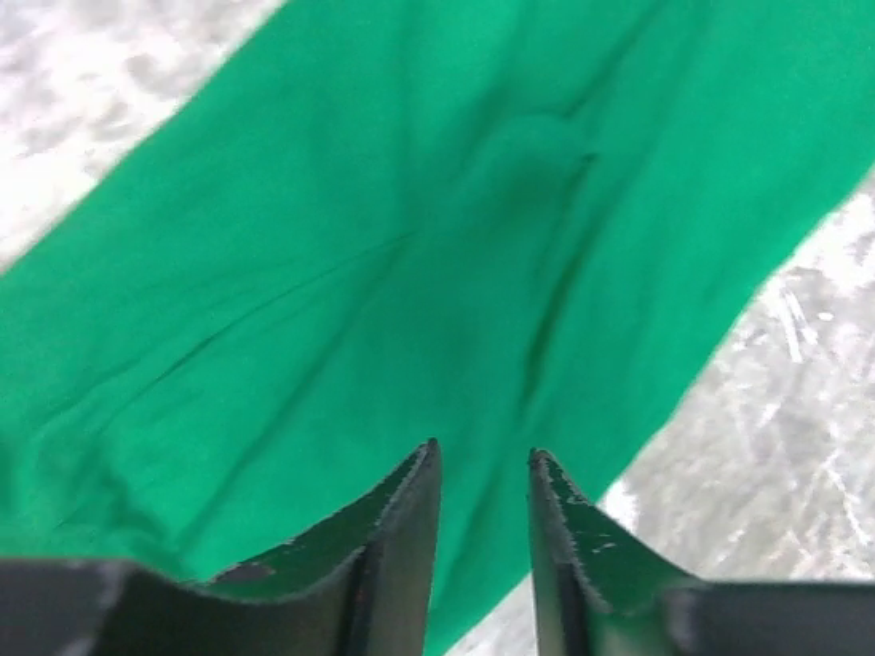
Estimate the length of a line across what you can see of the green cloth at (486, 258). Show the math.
Actual size ≈ 20.4 cm
Edges: (254, 38), (661, 423)
Size in the image = √((661 - 254)² + (423 - 38)²) = 560 px
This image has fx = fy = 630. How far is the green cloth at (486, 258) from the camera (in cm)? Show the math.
Depth = focal length × actual size / size in the image = 630 × 20.4 / 560 = 22.9 cm
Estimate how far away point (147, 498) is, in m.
0.222
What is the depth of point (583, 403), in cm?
25.0
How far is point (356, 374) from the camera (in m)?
0.230
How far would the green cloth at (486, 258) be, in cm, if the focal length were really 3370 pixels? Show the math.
Depth = focal length × actual size / size in the image = 3370 × 20.4 / 560 = 122.8 cm
